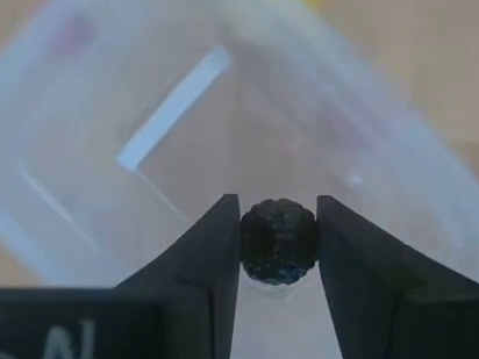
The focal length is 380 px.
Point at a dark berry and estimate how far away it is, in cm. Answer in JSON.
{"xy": [279, 244], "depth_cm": 9.5}
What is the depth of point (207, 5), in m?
0.193
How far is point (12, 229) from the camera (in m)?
0.208
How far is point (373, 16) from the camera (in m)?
0.192
